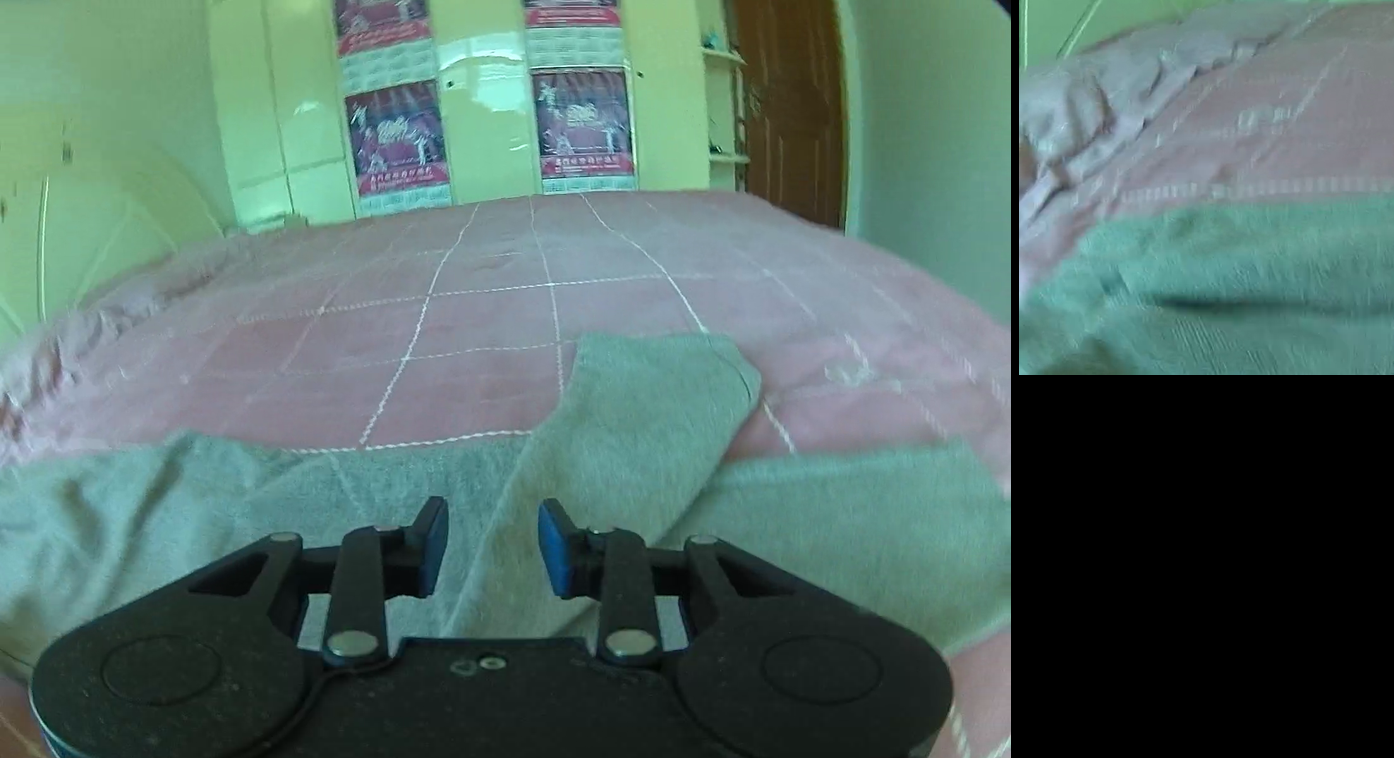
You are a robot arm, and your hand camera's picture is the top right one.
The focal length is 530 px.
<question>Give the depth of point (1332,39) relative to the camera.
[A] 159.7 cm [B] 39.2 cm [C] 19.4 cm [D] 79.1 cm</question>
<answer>[D]</answer>
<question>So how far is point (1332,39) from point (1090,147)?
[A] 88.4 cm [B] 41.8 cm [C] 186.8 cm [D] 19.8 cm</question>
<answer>[B]</answer>
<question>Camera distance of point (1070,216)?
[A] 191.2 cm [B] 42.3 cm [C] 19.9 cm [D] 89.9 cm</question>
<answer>[B]</answer>
